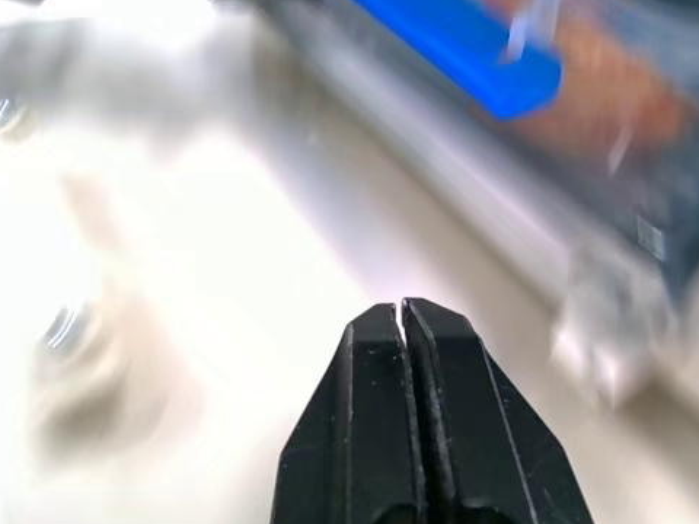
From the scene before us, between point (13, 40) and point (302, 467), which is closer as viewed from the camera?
point (302, 467)

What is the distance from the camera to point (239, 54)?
0.306m

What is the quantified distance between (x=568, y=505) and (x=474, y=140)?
149mm

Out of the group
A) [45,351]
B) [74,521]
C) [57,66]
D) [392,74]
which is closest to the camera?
[74,521]

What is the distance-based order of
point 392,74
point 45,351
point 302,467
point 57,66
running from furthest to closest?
1. point 57,66
2. point 392,74
3. point 45,351
4. point 302,467

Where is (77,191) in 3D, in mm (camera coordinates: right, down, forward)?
(-101, -26, 219)

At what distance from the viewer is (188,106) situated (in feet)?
0.879

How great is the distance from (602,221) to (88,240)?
16.5 centimetres

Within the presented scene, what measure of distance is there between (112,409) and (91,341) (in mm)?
24

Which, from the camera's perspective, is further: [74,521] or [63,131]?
[63,131]

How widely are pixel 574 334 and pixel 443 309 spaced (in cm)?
7.1

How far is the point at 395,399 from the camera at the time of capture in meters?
0.067

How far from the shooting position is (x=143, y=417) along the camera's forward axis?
0.153 metres

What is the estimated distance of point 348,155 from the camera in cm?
24.6

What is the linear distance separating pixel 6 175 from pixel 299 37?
0.130 m

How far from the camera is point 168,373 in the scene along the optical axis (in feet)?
0.532

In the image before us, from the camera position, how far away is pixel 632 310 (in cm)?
14.1

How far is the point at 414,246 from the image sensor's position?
20.7 centimetres

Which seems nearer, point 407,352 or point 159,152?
point 407,352

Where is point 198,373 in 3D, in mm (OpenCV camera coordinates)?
(-42, 31, 163)

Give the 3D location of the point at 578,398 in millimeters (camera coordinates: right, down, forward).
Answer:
(65, 39, 160)

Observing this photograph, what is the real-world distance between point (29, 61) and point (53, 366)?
0.643ft

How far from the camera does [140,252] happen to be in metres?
0.197
